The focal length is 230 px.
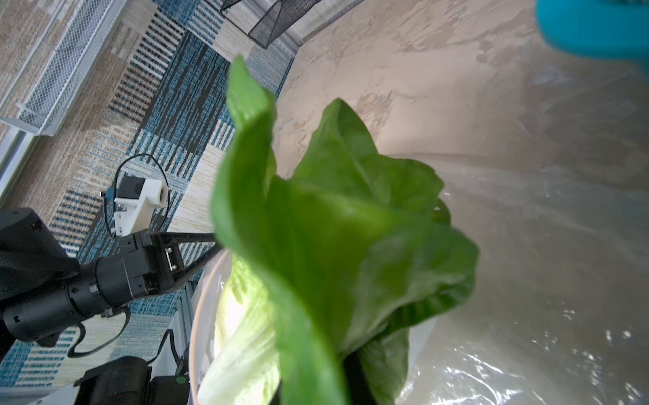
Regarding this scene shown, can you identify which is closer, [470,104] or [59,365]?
[470,104]

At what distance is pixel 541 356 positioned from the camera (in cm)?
12.4

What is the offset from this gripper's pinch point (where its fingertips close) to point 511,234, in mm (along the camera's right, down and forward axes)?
(127, -29, 57)

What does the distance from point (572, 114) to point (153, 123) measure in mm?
710

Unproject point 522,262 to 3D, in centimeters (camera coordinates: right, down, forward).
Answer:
(12.7, 3.6, 14.3)

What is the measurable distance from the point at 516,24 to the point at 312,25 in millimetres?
534

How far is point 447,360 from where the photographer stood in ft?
0.51

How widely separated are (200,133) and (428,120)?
1.913 feet

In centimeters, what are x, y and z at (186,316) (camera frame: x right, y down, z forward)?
(-33.6, 26.9, 56.8)

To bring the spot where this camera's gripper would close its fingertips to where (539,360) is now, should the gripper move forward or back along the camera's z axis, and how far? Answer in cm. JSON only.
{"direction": "forward", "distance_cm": 2.9}

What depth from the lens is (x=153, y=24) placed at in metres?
0.52

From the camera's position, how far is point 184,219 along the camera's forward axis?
2.065 feet

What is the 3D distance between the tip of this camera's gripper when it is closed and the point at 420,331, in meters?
0.12

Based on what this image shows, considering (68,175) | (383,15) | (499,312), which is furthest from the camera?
(68,175)

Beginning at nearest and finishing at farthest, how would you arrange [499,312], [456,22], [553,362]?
1. [553,362]
2. [499,312]
3. [456,22]

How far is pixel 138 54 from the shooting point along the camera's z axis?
51.4cm

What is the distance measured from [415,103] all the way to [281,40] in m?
0.60

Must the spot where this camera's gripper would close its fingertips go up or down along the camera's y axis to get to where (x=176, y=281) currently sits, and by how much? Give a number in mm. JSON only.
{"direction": "down", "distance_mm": 41}

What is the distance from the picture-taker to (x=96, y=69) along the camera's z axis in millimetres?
484

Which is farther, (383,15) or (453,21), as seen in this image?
(383,15)

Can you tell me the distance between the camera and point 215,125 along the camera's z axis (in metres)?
0.63

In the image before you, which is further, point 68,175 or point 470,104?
point 68,175

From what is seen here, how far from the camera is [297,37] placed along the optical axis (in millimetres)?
676

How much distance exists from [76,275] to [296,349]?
316 millimetres

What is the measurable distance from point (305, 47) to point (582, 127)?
0.60m

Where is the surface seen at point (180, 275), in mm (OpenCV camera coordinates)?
(-174, 86, 282)

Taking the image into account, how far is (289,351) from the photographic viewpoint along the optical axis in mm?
66
